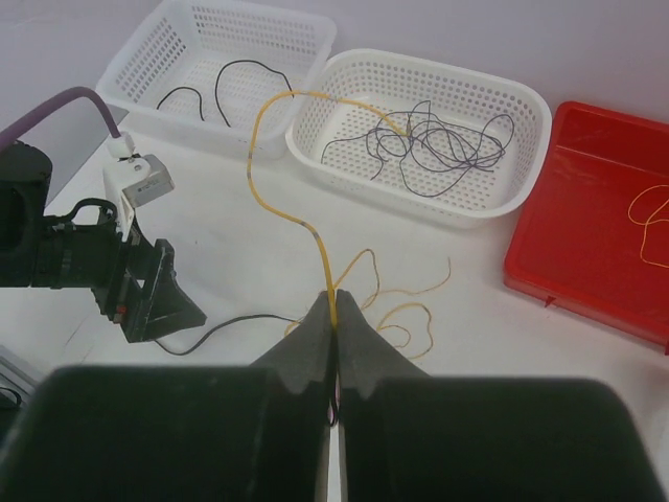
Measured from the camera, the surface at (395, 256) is 0.59 meters away.
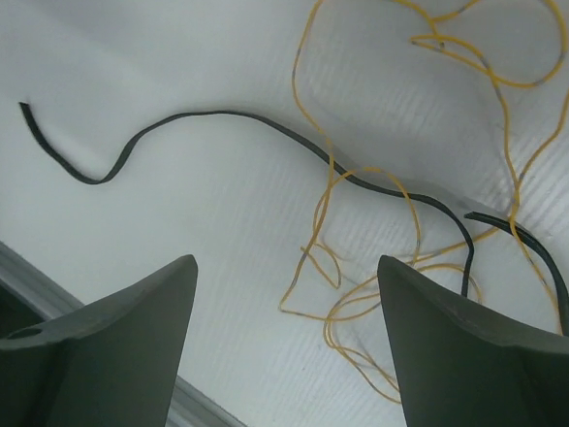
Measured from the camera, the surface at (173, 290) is 0.12 meters away.
